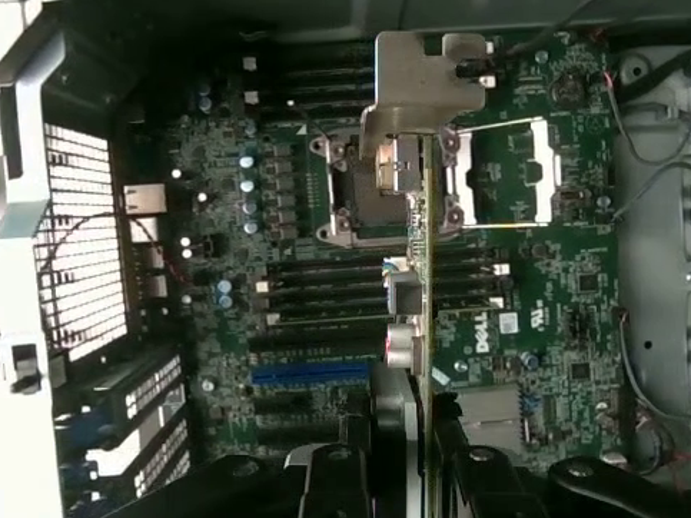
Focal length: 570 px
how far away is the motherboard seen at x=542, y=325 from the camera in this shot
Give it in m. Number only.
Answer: 0.364
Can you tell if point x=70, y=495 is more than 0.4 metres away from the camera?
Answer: No
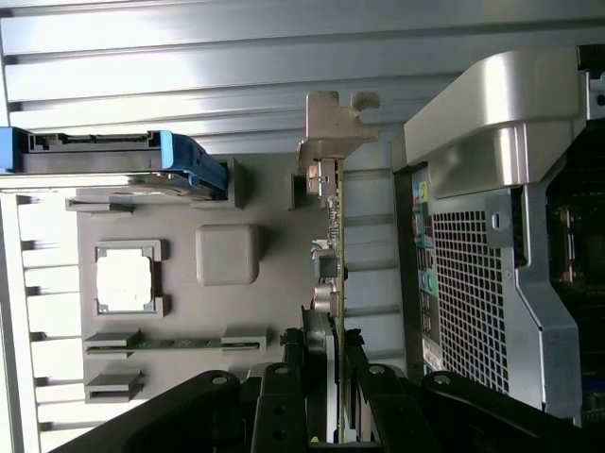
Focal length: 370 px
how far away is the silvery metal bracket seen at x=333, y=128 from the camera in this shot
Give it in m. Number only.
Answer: 0.123
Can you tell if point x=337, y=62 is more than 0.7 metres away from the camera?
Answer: No
